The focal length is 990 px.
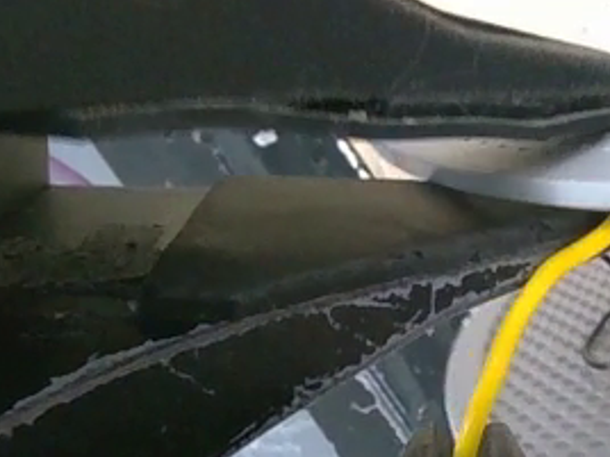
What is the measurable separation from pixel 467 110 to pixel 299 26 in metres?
0.03

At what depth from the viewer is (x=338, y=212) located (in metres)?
0.12

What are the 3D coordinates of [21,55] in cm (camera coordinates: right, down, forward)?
(-1.8, -1.1, 6.8)

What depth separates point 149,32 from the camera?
0.08 metres

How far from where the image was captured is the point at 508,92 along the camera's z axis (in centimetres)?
10.9

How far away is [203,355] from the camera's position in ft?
0.30

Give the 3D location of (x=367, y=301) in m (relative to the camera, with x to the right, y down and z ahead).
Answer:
(0.007, 0.008, 0.103)

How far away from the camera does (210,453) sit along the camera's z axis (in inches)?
3.67

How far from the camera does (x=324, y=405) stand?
1.503ft

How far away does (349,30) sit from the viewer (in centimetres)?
9.3

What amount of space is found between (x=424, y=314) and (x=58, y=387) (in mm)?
43

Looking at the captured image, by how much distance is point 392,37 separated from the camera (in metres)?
0.10

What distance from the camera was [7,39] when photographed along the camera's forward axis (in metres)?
0.07

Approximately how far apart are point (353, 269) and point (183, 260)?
0.02m

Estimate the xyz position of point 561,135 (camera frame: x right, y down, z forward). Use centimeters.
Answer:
(3.1, -1.1, 11.9)
